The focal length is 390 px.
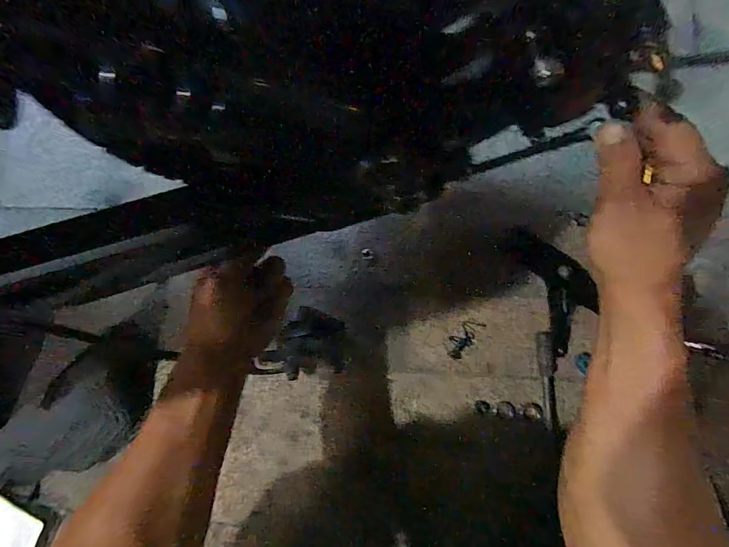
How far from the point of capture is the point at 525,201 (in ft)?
1.509

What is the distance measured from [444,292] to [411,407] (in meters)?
0.147

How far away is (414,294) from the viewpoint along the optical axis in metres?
0.500

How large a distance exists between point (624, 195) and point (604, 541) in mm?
216

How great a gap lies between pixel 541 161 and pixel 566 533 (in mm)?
353

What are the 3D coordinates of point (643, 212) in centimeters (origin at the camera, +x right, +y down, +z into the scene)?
(16.3, -3.5, 23.0)

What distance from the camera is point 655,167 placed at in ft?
0.765

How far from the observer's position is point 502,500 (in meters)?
0.451

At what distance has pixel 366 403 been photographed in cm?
49.7

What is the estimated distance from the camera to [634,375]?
0.249 m

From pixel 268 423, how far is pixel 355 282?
209 mm

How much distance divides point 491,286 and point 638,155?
263 millimetres

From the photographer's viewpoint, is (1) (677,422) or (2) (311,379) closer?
(1) (677,422)

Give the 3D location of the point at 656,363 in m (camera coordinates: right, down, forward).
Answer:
(0.179, 0.056, 0.242)

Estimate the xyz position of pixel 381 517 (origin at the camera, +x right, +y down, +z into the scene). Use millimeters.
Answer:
(21, 292, 473)

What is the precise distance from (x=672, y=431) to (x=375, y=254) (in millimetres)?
337

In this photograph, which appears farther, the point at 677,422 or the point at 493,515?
the point at 493,515

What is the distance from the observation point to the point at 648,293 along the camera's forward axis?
23.9 centimetres

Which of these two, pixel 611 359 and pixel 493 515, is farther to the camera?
pixel 493 515

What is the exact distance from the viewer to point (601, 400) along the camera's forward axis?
0.864 feet

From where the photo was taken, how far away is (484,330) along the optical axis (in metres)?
0.486
